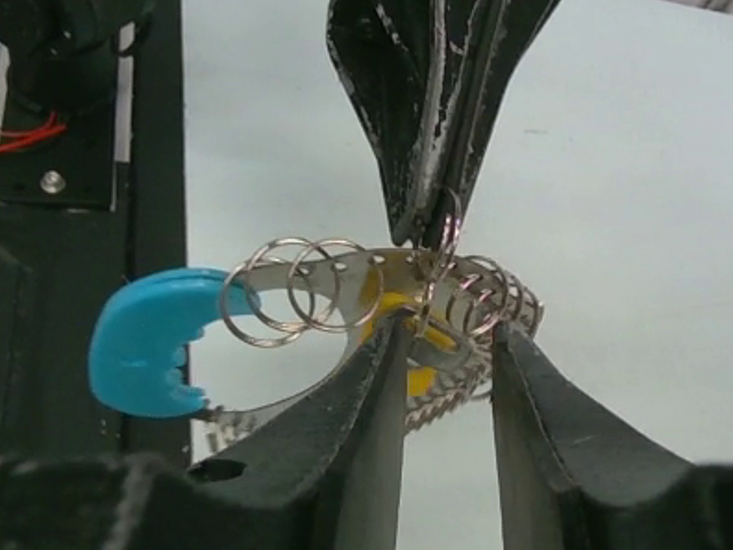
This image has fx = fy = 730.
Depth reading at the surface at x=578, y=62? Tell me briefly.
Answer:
74.0 cm from the camera.
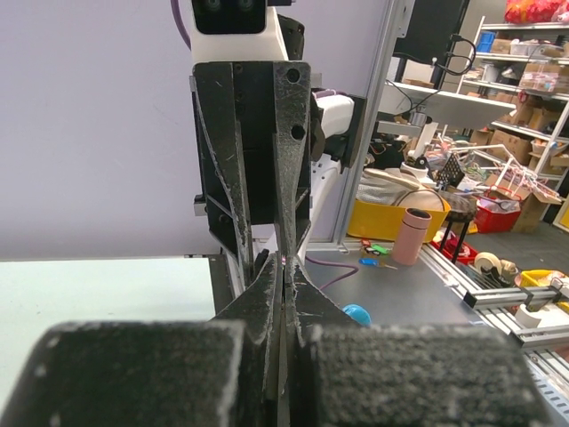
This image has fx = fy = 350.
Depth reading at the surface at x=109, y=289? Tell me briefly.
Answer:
63.8 cm from the camera.
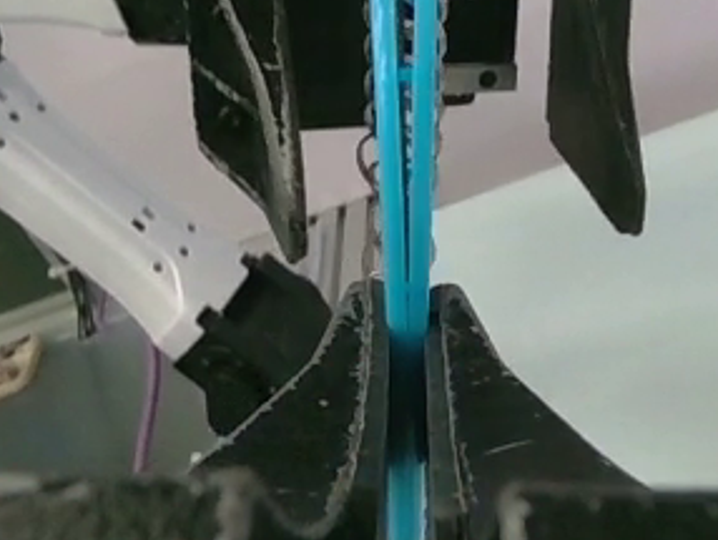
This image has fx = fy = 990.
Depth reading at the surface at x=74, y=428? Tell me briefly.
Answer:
82.8 cm from the camera.
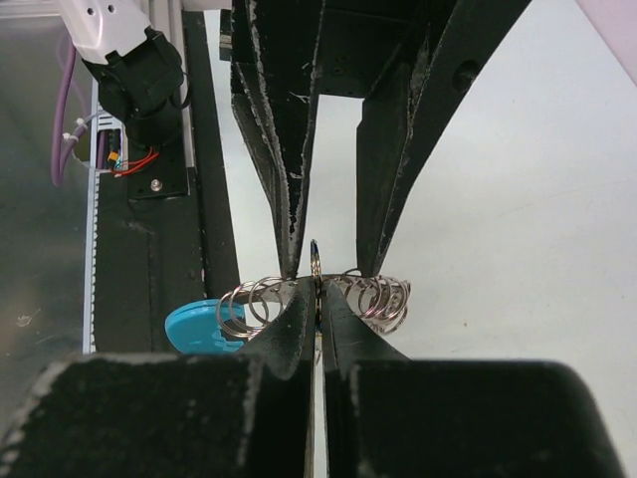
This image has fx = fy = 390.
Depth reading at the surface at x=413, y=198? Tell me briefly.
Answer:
51.7 cm from the camera.
